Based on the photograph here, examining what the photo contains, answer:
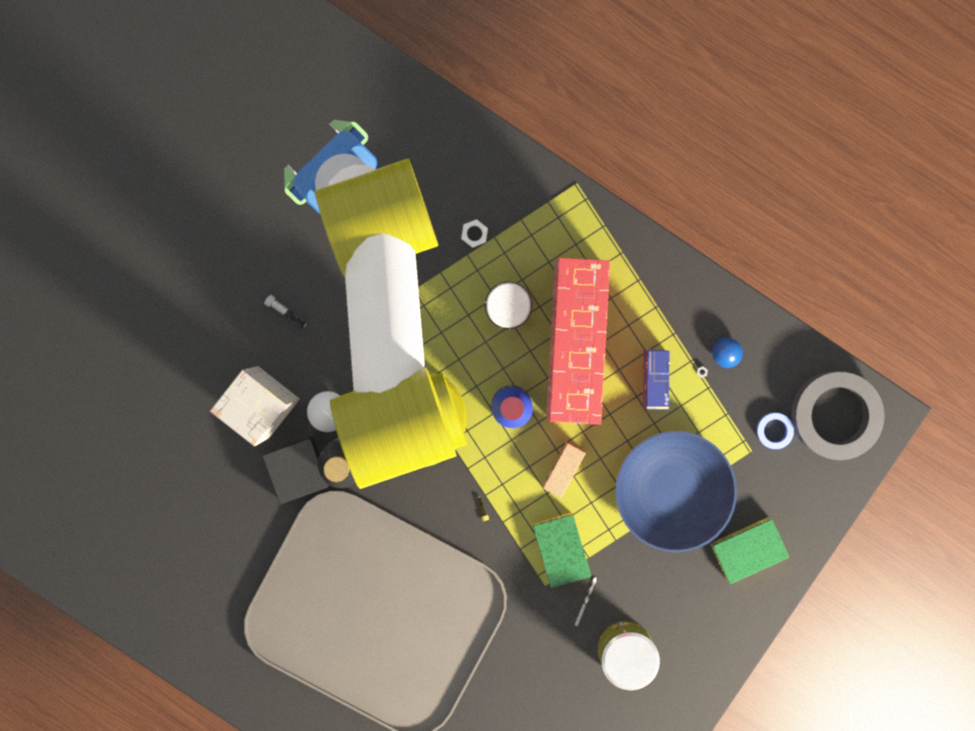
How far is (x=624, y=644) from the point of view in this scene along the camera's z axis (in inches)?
110.72

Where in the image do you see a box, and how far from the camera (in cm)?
[656,379], 283.7 cm

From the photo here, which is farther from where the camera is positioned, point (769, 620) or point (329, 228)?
point (769, 620)

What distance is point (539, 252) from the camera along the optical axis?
9.537ft

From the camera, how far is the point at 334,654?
2.92m

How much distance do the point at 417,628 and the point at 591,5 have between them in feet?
4.19

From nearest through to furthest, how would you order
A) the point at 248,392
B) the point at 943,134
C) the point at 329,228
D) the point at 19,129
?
the point at 329,228
the point at 248,392
the point at 19,129
the point at 943,134

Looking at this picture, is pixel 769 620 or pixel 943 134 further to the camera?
pixel 943 134

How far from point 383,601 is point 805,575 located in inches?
22.18

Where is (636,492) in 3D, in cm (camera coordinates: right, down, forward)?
(19.7, 16.8, 290.5)

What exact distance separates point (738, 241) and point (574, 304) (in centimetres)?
104.8

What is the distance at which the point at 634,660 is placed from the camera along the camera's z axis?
2.81 meters

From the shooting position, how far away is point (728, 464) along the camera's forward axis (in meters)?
2.87

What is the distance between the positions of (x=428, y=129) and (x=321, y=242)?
8.12 inches

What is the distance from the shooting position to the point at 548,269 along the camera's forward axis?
9.539 ft

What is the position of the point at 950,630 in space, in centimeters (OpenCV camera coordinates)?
(79.0, 45.3, 374.4)

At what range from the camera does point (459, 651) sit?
2920mm

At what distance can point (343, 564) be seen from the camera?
9.569 ft
